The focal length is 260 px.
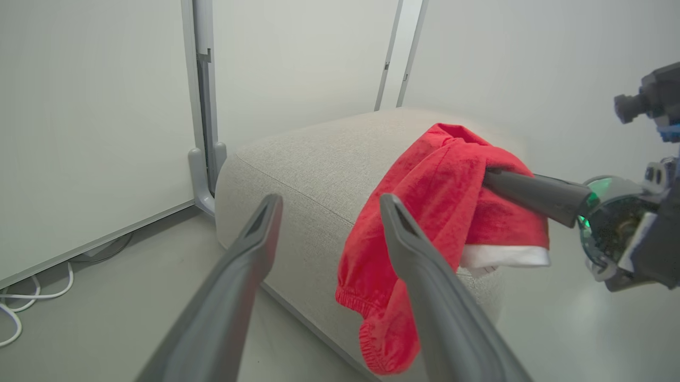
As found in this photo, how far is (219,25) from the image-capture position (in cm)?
65.0

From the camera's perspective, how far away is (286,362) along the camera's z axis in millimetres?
504

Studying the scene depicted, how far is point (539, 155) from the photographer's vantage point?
50.71 inches

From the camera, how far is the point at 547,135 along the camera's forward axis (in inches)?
48.55

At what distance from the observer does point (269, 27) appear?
0.77m

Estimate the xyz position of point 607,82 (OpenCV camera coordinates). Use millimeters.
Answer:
(1133, -435, 1040)

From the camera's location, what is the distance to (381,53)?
1.40m

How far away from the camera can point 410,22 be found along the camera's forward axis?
1.37 metres

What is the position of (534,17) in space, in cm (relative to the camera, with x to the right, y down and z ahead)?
(85.2, -73.9, 109.4)

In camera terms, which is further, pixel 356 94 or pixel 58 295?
pixel 356 94

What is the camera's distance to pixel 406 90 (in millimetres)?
1546

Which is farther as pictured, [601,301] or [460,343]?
[601,301]

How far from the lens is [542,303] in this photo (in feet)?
2.48

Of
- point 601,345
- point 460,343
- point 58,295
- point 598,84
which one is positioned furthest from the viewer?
point 598,84

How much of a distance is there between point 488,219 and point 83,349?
71.6cm

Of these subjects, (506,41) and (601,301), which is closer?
(601,301)

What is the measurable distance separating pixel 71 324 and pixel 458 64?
1.70 metres

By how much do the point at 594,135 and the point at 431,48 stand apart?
874 mm

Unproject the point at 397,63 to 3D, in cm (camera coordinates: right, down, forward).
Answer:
(33.0, -70.9, 150.4)

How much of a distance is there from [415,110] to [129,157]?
0.93 meters

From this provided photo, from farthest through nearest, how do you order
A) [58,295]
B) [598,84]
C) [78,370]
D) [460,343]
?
[598,84]
[58,295]
[78,370]
[460,343]

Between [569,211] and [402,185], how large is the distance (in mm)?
106

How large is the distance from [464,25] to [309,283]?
141.5cm
